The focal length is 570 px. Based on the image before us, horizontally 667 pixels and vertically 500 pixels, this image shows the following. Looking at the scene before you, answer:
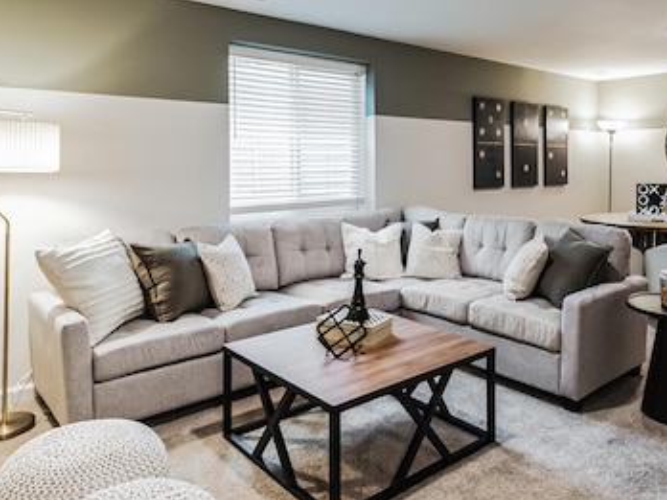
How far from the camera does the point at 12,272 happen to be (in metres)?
3.43

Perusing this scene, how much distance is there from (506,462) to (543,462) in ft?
0.50

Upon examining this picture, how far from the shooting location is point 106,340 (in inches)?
116

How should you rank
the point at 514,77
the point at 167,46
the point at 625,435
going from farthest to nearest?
the point at 514,77 → the point at 167,46 → the point at 625,435

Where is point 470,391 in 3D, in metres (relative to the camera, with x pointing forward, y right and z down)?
(3.13, 0.77, 0.78)

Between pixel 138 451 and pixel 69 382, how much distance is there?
883mm

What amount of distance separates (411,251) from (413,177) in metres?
1.17

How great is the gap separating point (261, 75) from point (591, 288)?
277 centimetres

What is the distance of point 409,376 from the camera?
2239 mm

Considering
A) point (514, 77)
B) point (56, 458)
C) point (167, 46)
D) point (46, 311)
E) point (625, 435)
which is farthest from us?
point (514, 77)

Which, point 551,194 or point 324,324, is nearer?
point 324,324

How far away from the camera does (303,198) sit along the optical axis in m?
4.60

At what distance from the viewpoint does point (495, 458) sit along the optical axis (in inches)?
96.0

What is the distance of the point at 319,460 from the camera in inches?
99.7

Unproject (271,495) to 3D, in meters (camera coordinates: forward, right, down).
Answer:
(2.31, -0.22, 0.94)

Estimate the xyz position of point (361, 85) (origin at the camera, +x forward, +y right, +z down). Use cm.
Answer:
(479, 25, -140)

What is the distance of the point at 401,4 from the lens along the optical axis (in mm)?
3700

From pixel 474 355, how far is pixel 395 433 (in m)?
0.56

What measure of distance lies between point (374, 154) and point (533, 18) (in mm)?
1651

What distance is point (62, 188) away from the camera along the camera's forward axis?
3507 mm

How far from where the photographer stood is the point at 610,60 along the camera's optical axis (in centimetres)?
531

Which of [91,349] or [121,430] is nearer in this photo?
[121,430]

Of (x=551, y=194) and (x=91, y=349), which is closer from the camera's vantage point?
(x=91, y=349)
